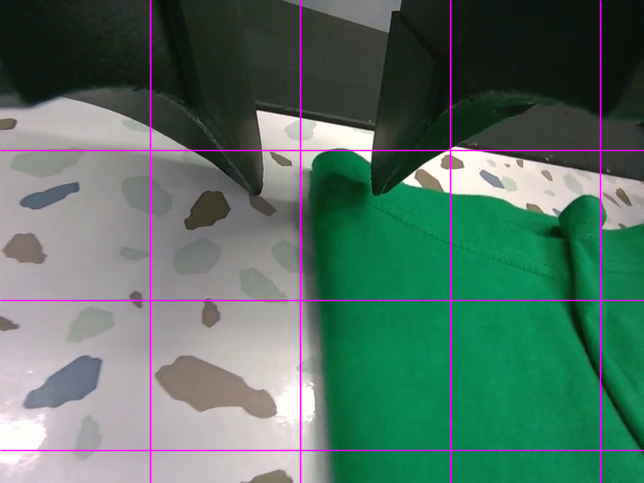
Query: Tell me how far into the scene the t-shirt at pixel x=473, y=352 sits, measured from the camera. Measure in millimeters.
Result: Approx. 134 millimeters
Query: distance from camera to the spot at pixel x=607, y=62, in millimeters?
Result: Approx. 34 millimeters
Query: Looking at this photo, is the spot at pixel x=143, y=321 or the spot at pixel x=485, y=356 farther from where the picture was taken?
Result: The spot at pixel x=485, y=356
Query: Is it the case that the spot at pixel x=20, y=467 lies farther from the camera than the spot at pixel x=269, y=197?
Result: No
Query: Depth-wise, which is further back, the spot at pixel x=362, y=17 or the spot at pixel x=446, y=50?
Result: The spot at pixel x=362, y=17
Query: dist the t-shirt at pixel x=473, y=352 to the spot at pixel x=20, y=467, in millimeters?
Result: Approx. 126 millimeters
